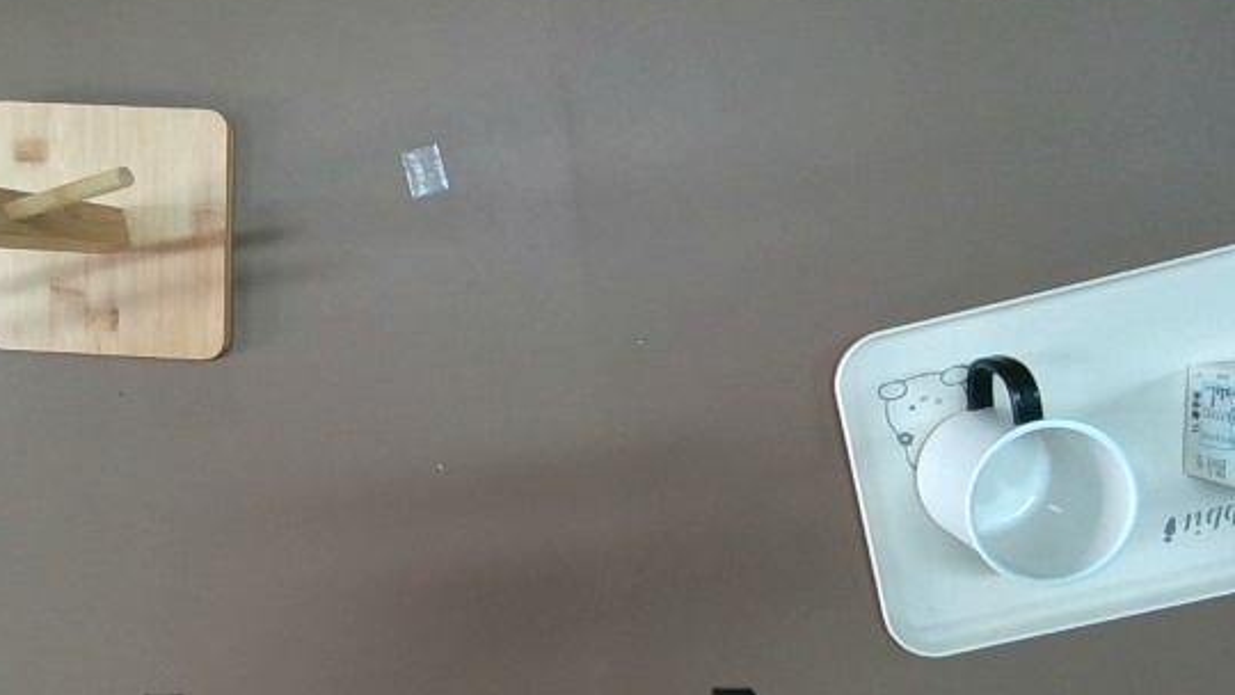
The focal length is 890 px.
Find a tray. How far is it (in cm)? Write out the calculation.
Position in the image: (888, 586)
Edge pixels: (1028, 296), (1099, 622)
Size in the image = sqrt((1099 - 1028)^2 + (622 - 296)^2) = 334 px
Real size: about 22.0 cm
Depth = focal length * real size / size in the image = 890 * 22.0 / 334 = 58.6 cm
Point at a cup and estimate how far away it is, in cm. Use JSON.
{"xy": [1041, 494], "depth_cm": 57.2}
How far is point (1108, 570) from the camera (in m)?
0.573
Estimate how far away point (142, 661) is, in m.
0.605
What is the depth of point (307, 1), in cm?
56.0
